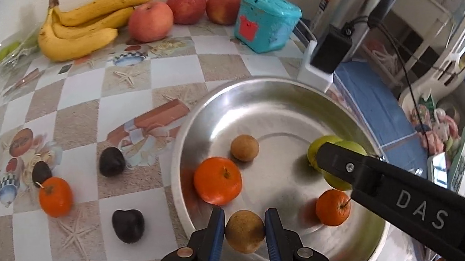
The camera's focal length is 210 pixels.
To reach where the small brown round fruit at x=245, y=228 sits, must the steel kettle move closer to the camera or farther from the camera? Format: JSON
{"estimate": "closer"}

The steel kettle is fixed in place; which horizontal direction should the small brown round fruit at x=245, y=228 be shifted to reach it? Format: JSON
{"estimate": "right"}

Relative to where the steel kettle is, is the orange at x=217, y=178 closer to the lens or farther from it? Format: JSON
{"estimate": "closer"}

